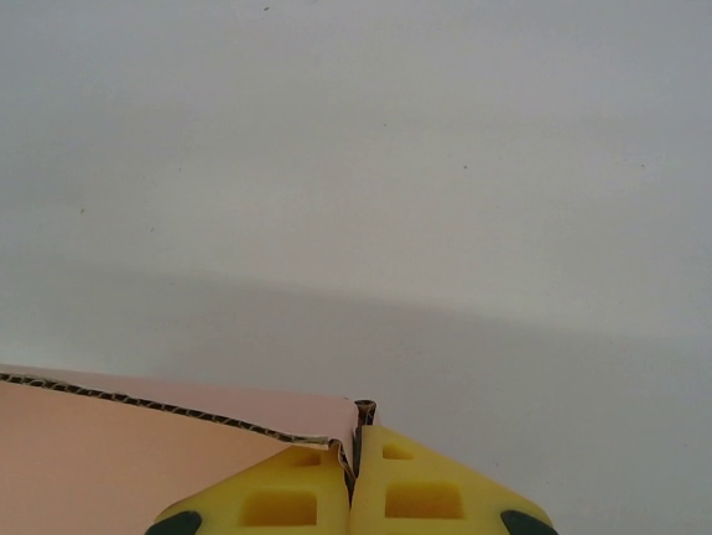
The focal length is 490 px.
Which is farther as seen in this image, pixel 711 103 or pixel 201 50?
pixel 201 50

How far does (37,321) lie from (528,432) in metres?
0.268

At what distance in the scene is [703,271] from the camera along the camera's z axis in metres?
0.227

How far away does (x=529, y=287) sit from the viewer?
23.7cm

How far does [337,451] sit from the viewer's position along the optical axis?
0.082m

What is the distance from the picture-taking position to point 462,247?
257mm

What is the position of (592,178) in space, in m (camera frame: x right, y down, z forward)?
(0.130, -0.049, 0.269)

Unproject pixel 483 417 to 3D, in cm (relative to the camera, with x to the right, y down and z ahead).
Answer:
(5.4, 6.4, 20.5)

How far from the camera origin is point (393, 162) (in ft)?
0.987

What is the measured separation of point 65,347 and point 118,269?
5.3 centimetres

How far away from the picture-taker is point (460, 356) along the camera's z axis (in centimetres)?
22.2

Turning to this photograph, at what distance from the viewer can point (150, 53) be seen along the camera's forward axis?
0.425 m

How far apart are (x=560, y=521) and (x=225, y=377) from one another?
156mm

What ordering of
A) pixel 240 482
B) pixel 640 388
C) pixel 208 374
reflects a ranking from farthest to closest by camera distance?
pixel 208 374 → pixel 640 388 → pixel 240 482

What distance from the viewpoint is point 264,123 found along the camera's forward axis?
343mm

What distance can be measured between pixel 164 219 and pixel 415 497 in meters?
0.275

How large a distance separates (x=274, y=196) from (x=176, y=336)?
0.339 ft

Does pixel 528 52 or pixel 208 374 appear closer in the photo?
pixel 208 374

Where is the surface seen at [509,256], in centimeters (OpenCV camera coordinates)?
(7.8, -0.5, 24.9)

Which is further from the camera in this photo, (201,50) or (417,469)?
(201,50)

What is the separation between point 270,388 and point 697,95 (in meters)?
0.300

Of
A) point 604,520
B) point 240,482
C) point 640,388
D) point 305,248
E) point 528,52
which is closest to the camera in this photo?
point 240,482

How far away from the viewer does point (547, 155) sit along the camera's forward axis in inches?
11.18
